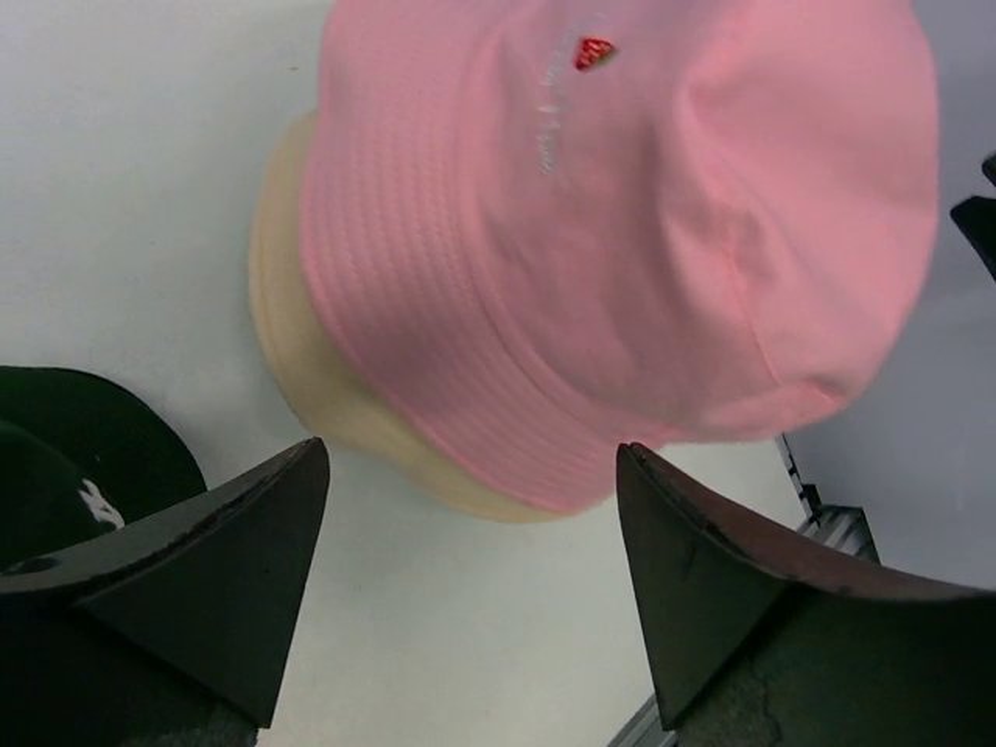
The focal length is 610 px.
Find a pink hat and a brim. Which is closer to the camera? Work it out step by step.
Pink hat: at (603, 224), depth ≈ 18.2 cm
Brim: at (330, 397), depth ≈ 27.2 cm
Depths: 18.2 < 27.2
Closer to the camera: pink hat
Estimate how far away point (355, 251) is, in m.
0.21
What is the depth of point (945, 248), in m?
0.47
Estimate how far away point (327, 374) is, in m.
0.27
